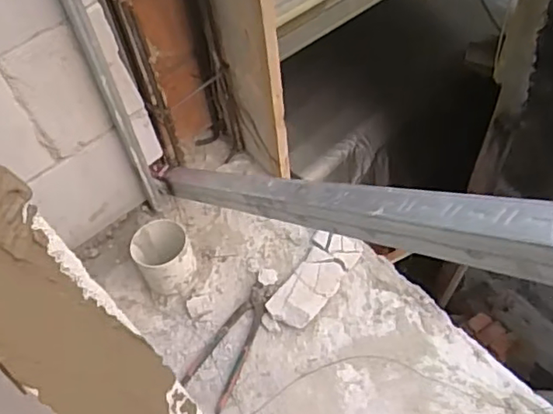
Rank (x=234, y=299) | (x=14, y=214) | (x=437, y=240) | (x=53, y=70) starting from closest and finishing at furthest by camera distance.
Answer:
(x=14, y=214)
(x=437, y=240)
(x=53, y=70)
(x=234, y=299)

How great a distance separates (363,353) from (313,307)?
0.346ft

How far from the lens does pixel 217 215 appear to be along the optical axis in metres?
1.089

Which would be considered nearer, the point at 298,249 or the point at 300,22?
the point at 298,249

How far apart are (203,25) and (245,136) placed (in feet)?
0.773

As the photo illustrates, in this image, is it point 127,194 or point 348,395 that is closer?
point 348,395

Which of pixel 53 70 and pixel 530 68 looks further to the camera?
pixel 530 68

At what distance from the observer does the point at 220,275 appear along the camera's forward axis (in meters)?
1.023

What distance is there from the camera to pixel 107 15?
765 mm

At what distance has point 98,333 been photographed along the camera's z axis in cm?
36.9

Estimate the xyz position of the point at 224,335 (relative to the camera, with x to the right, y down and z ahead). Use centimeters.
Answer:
(-8.3, 20.8, 95.4)

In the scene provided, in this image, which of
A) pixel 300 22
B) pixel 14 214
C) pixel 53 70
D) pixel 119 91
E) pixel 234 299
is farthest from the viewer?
pixel 300 22

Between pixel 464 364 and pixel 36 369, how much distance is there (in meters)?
0.734

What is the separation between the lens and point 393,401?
2.924 ft

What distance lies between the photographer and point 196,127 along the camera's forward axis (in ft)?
3.692

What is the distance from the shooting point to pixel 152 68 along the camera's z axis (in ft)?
2.813

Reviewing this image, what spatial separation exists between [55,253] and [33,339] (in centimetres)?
5.0

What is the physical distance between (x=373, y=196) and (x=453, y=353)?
1.734 feet

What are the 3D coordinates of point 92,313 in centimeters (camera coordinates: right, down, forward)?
(-11.4, 6.6, 36.6)

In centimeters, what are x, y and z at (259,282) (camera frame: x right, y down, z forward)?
(-2.8, 12.9, 100.3)

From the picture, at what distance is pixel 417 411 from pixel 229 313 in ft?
1.084

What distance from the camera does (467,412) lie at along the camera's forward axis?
2.870 ft

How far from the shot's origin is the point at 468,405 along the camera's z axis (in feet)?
2.886
